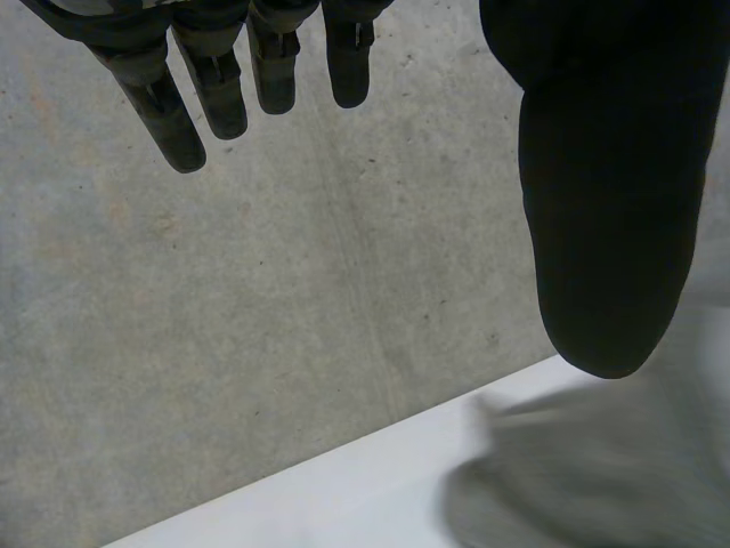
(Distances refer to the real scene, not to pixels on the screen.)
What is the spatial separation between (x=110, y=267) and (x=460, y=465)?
1.805 feet

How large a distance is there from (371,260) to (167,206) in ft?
1.03

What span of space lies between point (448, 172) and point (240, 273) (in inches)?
14.96

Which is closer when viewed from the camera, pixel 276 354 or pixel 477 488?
pixel 477 488

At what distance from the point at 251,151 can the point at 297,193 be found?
9.0 cm

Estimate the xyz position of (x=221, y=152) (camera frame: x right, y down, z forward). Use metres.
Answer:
(-0.209, -0.182, 0.648)

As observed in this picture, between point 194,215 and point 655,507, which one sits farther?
point 194,215

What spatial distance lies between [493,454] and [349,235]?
1.251 feet

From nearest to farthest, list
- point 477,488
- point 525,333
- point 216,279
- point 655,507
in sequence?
point 655,507 → point 477,488 → point 216,279 → point 525,333

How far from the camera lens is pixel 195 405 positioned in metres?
0.65

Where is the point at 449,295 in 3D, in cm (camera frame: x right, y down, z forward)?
(14.4, 3.0, 76.9)

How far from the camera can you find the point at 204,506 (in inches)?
25.70

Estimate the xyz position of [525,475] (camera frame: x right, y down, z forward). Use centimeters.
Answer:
(19.9, 24.8, 55.7)

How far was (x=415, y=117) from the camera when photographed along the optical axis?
0.73m

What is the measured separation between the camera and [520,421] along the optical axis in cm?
66.6

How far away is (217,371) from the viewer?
2.166 feet

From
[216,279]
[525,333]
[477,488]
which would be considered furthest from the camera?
[525,333]

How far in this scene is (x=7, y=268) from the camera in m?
0.58

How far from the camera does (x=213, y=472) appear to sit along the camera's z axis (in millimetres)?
665

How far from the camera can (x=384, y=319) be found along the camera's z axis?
73.6cm

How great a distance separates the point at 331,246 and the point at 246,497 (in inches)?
15.44

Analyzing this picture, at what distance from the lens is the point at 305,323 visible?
69.6 cm
